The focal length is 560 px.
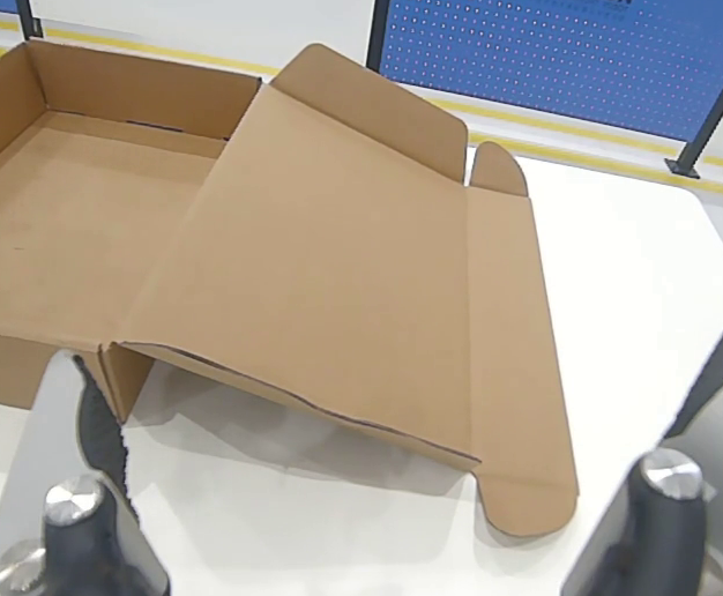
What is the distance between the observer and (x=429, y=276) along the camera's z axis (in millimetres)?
406

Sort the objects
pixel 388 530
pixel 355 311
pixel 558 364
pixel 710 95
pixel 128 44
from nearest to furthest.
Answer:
pixel 388 530, pixel 355 311, pixel 558 364, pixel 710 95, pixel 128 44

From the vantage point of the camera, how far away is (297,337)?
31.0cm

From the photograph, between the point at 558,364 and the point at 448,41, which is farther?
the point at 448,41

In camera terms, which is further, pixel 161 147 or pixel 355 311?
pixel 161 147

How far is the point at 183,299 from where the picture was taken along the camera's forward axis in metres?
0.295

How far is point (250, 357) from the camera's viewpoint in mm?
286

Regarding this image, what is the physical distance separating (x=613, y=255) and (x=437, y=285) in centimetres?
19.4

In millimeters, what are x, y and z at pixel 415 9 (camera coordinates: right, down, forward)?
(221, -1164, 2270)

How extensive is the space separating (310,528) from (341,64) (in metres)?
0.382

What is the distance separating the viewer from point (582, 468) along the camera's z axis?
1.070 feet

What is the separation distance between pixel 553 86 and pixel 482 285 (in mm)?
2289

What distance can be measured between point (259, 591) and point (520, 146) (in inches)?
91.71

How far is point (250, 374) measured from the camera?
0.262 metres

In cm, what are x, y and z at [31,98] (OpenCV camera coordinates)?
(-29.5, -17.9, 50.2)

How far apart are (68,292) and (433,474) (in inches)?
10.44

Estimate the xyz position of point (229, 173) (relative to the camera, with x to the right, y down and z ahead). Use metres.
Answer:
(-0.089, -0.084, 0.383)

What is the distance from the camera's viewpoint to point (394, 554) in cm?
27.5

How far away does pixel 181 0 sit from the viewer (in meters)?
2.345

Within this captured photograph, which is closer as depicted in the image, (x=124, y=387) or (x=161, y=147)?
(x=124, y=387)

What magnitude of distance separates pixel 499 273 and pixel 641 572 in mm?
386

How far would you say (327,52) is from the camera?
1.585 feet

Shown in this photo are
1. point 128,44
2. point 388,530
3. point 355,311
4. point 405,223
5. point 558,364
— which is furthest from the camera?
point 128,44
